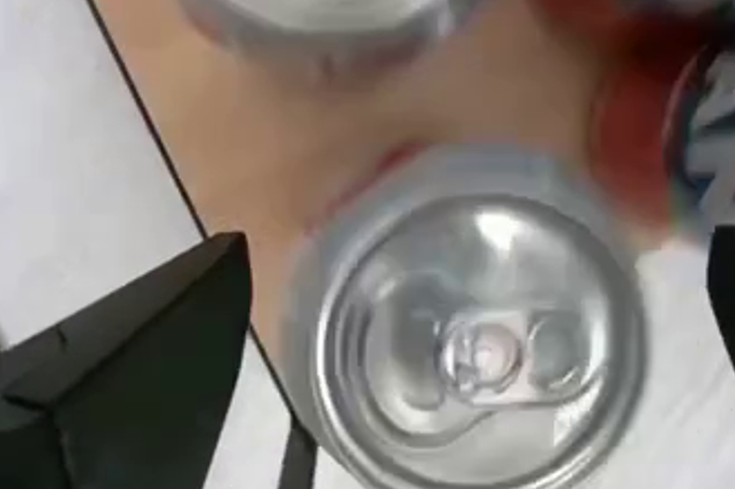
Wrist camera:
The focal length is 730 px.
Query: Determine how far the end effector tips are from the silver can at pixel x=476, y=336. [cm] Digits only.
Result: 1.6
